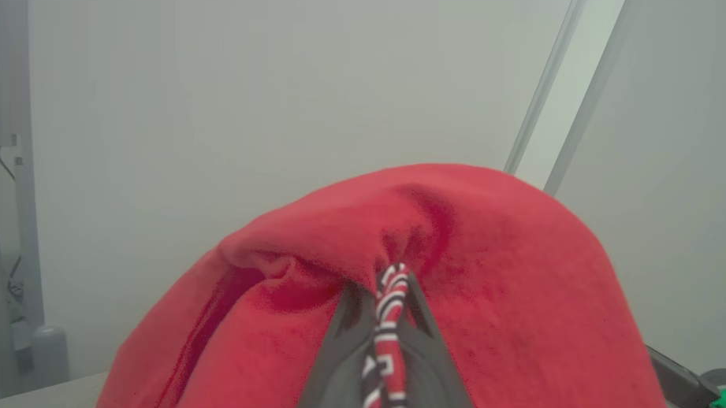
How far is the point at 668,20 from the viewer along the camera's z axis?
72.2cm

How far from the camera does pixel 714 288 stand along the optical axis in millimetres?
663

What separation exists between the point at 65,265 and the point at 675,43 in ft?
3.486

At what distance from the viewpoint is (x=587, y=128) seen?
2.686 ft

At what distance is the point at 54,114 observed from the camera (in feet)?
1.438

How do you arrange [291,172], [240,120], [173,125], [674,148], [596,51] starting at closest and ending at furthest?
[173,125], [240,120], [291,172], [674,148], [596,51]

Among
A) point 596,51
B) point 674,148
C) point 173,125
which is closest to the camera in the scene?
point 173,125

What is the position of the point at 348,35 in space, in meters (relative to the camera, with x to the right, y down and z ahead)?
(-0.021, -0.258, 0.629)

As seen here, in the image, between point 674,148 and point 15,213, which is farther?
point 674,148

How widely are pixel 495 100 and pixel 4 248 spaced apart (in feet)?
2.996

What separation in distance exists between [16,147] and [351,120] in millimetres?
443

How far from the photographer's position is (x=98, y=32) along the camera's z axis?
17.29 inches

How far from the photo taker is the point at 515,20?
854 millimetres

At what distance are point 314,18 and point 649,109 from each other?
2.167 feet

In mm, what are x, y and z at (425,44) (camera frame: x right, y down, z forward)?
(114, -288, 732)

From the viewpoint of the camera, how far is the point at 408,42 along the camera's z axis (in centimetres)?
70.7

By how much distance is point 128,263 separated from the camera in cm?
54.2

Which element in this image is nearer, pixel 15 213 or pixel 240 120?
pixel 15 213

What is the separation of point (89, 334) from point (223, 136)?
13.27 inches

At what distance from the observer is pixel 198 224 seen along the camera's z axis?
0.586 metres

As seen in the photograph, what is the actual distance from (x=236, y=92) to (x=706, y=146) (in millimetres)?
820

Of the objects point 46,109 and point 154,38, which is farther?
point 154,38

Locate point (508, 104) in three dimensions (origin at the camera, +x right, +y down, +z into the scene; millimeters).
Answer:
(358, -245, 965)
